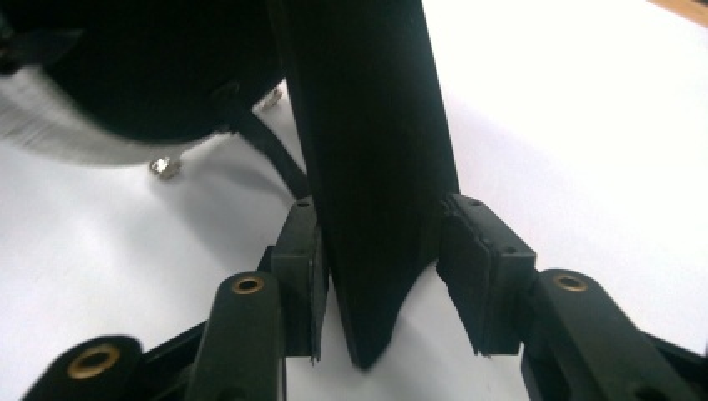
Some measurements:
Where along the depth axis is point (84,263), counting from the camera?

4.9 in

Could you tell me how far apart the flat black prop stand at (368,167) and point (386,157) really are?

0.3 in

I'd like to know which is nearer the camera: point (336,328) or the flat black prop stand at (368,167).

the flat black prop stand at (368,167)

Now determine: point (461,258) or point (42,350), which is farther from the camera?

point (42,350)

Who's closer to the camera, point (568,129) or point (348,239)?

point (348,239)

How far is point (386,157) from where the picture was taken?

3.9 in

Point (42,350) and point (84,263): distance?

1.1 in

